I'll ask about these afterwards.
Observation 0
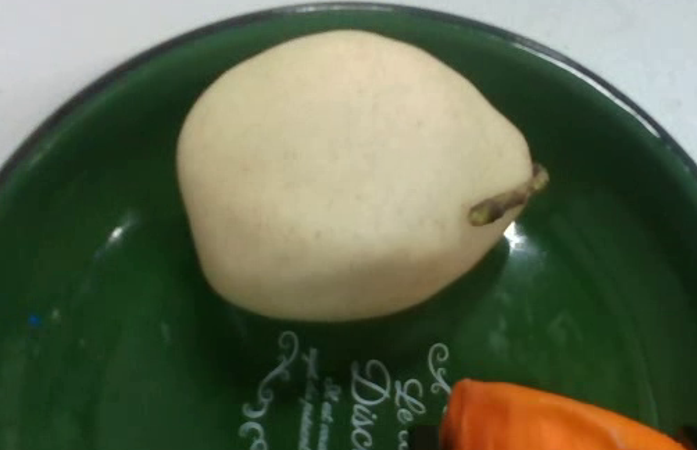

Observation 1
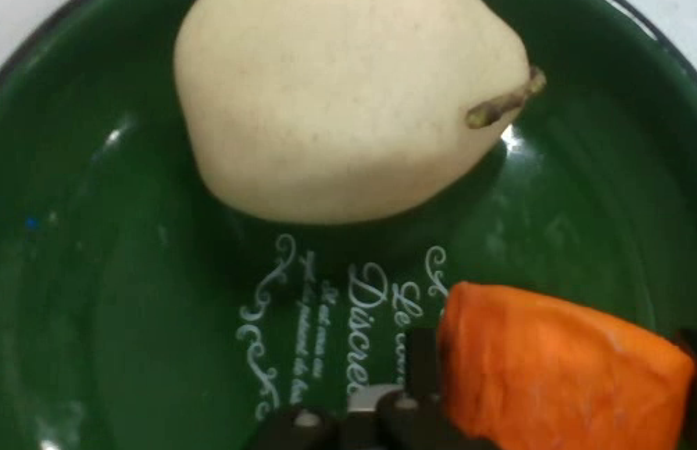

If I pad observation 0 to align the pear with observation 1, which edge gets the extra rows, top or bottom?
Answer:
bottom
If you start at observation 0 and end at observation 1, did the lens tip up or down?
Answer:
down
